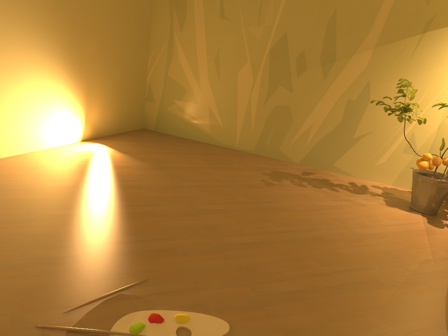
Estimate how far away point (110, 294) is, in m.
1.310
